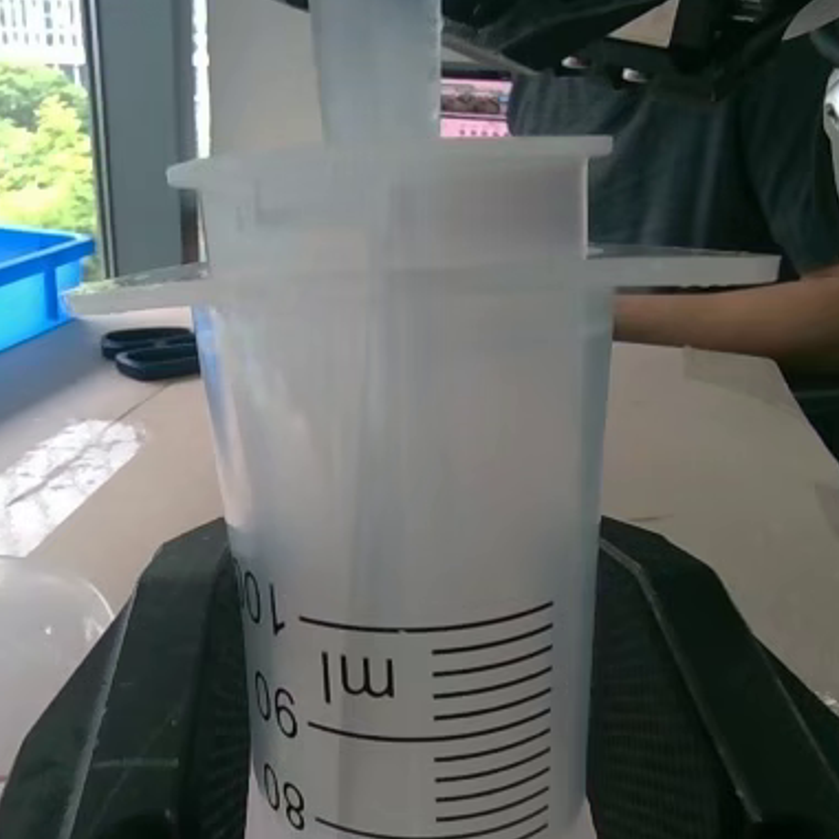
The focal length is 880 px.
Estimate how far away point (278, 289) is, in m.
0.072
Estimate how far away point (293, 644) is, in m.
0.079
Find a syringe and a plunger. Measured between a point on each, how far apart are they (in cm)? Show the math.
Syringe: at (393, 622), depth: about 7.5 cm
Plunger: at (375, 51), depth: about 6.9 cm
Gap in the image plane: about 4.6 cm
Depth gap = 7.5 - 6.9 = 0.6 cm
Distance = sqrt(gap in the image plane^2 + depth gap^2) = sqrt(4.6^2 + 0.6^2) = 4.6 cm
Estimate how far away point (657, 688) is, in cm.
7.1
